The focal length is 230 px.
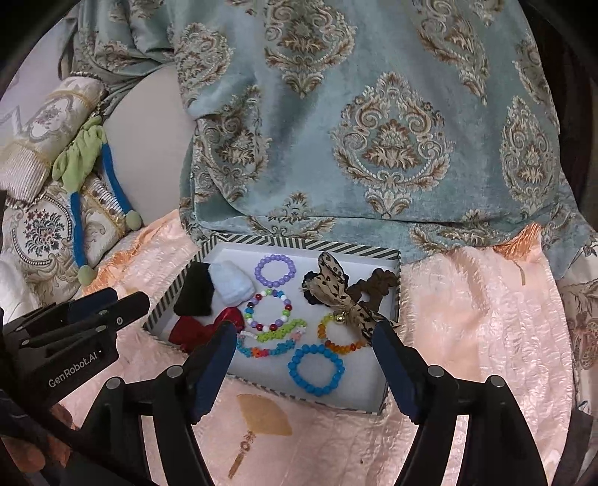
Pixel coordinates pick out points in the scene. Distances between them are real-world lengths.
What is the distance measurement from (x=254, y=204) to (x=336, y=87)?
0.956 feet

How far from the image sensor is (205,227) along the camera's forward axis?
0.478 m

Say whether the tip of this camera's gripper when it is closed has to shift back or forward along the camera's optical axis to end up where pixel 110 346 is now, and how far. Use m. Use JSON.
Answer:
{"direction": "back", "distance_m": 0.043}

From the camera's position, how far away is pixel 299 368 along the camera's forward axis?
0.244 metres

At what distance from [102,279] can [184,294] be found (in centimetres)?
34.5

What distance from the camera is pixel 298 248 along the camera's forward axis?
0.374m

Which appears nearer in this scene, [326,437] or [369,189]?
[326,437]

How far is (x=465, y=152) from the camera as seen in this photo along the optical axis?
27.5cm

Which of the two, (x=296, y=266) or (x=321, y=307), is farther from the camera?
(x=296, y=266)

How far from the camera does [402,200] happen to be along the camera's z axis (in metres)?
0.362

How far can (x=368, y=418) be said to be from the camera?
19.0cm

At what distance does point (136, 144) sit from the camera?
51.5 cm

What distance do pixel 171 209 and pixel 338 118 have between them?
56.6cm

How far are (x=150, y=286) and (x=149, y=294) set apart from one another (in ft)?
0.074

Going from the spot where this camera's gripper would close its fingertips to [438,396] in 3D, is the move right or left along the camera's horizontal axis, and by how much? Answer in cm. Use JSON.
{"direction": "right", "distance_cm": 4.4}

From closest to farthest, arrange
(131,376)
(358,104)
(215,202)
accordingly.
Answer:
1. (131,376)
2. (358,104)
3. (215,202)

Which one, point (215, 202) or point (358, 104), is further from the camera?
point (215, 202)

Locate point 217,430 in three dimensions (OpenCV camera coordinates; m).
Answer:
(-0.093, 0.184, 0.196)

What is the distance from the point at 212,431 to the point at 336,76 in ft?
1.857

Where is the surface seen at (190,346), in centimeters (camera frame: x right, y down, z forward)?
(-14.1, 10.3, 25.7)

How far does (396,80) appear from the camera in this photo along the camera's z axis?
0.916 feet

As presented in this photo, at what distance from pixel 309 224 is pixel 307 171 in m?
0.101

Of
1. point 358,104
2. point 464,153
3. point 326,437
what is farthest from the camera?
point 358,104

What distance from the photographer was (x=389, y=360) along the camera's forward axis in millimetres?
89

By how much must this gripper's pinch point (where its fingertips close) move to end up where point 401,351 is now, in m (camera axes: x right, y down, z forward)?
(0.040, -0.001, -0.045)

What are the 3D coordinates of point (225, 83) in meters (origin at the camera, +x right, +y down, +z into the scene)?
(-0.158, -0.378, 0.347)

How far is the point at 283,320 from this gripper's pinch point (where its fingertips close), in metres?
0.171
